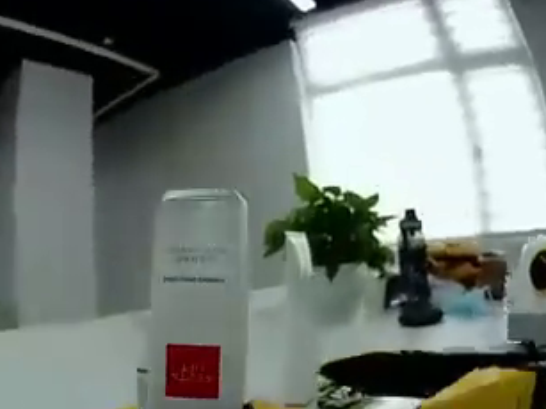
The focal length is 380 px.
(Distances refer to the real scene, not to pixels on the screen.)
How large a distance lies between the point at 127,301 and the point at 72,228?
106.2cm

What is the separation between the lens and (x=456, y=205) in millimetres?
2137

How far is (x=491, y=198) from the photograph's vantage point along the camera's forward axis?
6.657ft

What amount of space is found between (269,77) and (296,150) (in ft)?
2.06

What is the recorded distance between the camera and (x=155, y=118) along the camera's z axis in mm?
3317

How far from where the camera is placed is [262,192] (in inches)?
106.70

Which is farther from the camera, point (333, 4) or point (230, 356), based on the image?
point (333, 4)

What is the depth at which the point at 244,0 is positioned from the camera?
2.62m

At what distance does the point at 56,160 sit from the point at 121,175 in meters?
0.97

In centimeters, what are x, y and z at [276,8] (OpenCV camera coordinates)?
(10.5, -158.1, 276.2)

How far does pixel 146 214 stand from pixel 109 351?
2757 mm

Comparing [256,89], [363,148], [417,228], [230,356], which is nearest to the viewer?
[230,356]

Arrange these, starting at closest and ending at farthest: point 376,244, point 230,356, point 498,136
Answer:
point 230,356 → point 376,244 → point 498,136

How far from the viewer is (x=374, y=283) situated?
38.02 inches

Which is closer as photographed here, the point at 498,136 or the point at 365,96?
the point at 498,136

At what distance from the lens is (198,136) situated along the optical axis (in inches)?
120.06

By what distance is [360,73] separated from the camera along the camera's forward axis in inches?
97.65

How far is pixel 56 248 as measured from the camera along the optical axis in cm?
241.7

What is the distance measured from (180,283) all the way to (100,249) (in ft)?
12.73

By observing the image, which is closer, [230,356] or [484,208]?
[230,356]

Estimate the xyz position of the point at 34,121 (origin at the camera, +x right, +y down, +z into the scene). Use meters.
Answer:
(-1.762, -0.675, 2.391)

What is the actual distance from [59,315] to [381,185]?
7.989 feet

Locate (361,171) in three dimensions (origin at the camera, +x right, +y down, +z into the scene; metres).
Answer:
(0.594, -0.219, 2.442)
